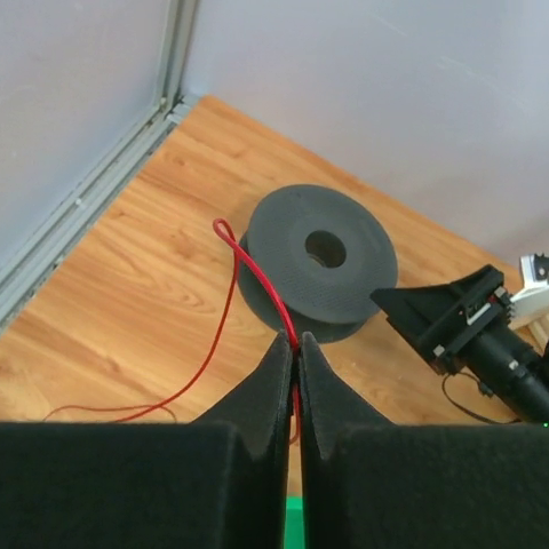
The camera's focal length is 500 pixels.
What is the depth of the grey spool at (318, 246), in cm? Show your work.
True size ≈ 20.0 cm
Endpoints: (280, 188), (366, 320)
Apparent size = √((366 − 280)² + (320 − 188)²) = 158 px
Depth = focal length × true size / apparent size = 500 × 20.0 / 158 = 63.3 cm
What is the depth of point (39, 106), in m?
0.48
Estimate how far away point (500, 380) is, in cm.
44.7
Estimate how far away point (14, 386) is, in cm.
47.6
